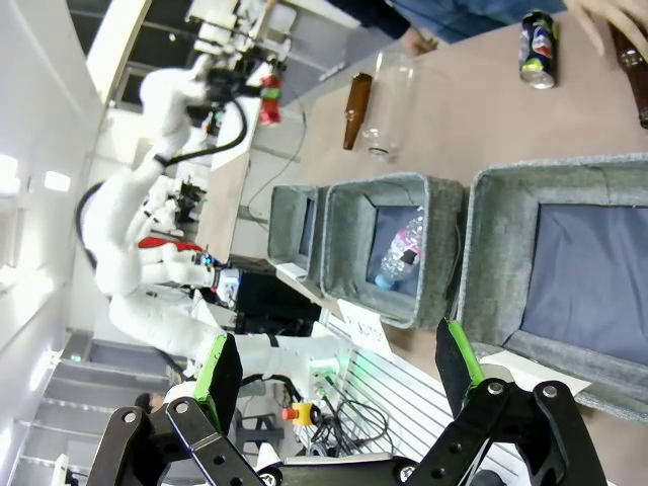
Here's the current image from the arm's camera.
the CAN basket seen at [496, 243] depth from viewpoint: 429 millimetres
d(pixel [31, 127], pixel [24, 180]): 527 millimetres
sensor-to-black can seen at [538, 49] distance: 392 millimetres
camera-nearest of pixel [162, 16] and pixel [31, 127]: pixel [31, 127]
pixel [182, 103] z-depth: 794 millimetres
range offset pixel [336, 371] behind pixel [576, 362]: 661 millimetres
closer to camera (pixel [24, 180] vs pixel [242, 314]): pixel [242, 314]
